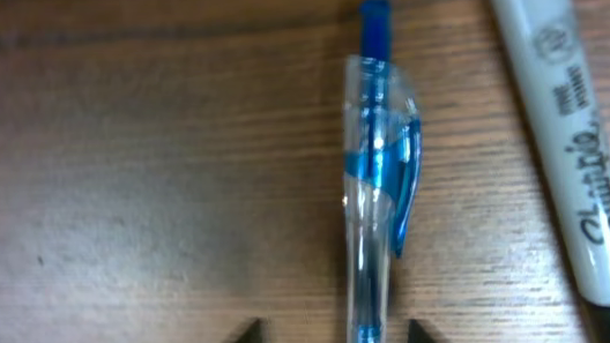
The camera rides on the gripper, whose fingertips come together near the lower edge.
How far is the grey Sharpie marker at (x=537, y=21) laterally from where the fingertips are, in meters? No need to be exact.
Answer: 0.03 m right
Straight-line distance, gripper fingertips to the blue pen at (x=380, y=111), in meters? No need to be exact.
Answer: About 0.06 m
